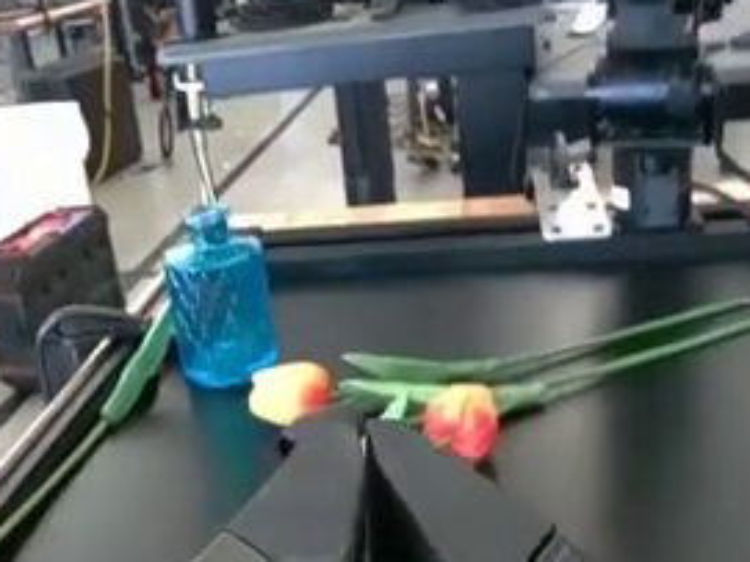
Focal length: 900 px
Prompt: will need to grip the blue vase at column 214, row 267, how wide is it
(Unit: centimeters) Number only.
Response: 5.8

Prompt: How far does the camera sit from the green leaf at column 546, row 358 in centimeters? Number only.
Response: 53.6

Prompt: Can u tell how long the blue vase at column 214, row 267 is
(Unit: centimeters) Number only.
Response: 11.1

